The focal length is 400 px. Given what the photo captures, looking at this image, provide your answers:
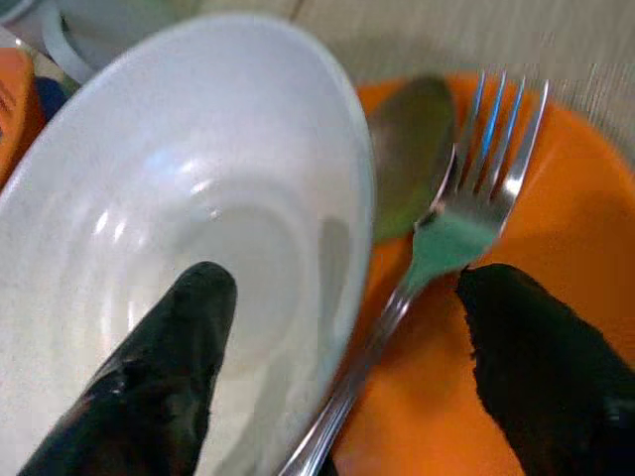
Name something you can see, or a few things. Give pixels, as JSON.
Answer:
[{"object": "bowl", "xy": [253, 288]}]

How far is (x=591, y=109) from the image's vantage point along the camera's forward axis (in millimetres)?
133

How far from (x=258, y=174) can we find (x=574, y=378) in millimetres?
128

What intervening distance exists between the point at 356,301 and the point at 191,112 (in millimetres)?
118

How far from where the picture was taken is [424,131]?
0.480ft

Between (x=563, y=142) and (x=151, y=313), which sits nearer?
(x=151, y=313)

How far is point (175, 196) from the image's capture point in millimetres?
178

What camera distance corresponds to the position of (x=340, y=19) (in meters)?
0.211

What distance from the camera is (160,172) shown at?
0.177 m

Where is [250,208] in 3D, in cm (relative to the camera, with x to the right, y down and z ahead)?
(-2.8, -1.0, 16.5)

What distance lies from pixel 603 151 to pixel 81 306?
20.4 cm

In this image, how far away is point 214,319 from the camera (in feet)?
0.278

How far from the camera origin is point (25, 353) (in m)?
0.158

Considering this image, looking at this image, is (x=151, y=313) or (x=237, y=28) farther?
(x=237, y=28)

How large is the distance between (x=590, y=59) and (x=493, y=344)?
120 millimetres

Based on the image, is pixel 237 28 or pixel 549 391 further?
pixel 237 28

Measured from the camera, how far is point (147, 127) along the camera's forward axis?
172 millimetres

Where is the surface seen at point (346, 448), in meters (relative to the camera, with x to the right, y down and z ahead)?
(0.009, 0.064, 0.121)
